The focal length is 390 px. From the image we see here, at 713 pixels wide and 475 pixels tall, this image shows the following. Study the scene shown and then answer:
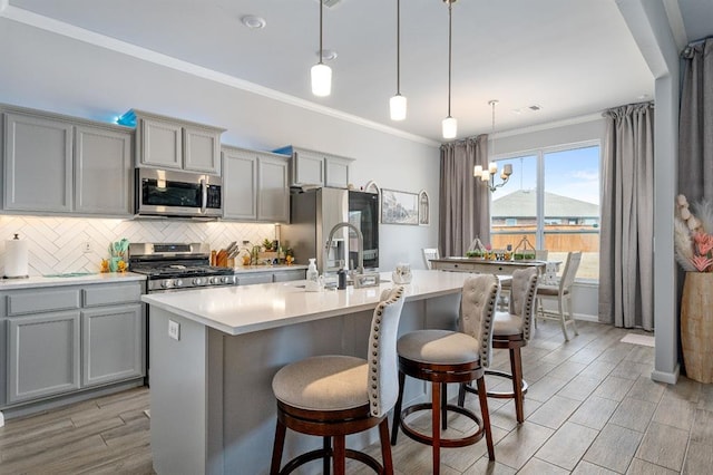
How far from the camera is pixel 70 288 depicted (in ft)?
9.39

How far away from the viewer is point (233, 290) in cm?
235

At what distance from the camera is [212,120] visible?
4.27 metres

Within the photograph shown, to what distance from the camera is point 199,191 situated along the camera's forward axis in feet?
12.5

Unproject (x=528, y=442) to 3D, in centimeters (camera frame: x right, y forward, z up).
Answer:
(104, 233, -123)

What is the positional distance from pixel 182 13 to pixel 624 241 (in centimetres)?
582

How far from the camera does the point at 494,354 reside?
409cm

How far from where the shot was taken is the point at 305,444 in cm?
201

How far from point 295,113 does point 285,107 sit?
165 millimetres

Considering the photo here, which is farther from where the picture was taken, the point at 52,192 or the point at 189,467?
the point at 52,192

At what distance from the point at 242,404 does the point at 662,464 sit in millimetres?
2273

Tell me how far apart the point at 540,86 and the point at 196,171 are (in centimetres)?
408

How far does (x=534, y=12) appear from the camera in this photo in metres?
3.16

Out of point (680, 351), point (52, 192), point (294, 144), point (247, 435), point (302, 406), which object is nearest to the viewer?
point (302, 406)

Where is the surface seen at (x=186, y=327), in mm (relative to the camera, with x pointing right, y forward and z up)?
(-771, 1750, -407)

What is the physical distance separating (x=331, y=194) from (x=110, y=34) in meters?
2.56

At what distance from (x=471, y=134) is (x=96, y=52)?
5.46 metres

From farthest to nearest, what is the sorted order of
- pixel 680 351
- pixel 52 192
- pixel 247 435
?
pixel 680 351, pixel 52 192, pixel 247 435

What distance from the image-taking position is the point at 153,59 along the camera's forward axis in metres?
3.81

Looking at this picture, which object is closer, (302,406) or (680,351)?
(302,406)

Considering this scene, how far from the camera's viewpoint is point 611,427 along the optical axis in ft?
8.22

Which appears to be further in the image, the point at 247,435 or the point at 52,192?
the point at 52,192

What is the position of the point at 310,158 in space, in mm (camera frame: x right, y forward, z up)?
(-581, 4844, 987)
